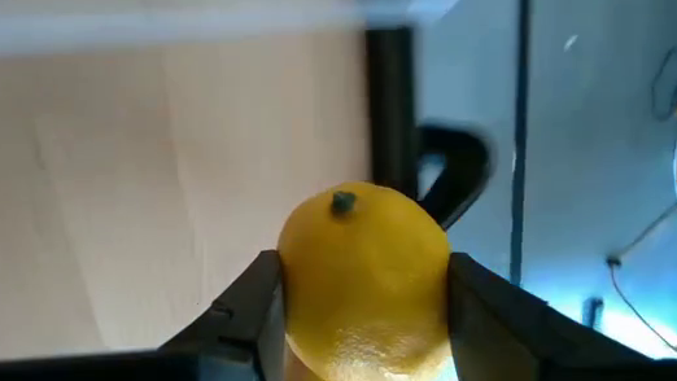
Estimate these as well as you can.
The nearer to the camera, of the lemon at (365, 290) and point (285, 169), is the lemon at (365, 290).
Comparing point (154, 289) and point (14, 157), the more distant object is point (154, 289).
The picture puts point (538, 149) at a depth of 171 cm.
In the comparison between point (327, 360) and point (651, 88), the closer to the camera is point (327, 360).
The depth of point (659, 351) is 264 cm.
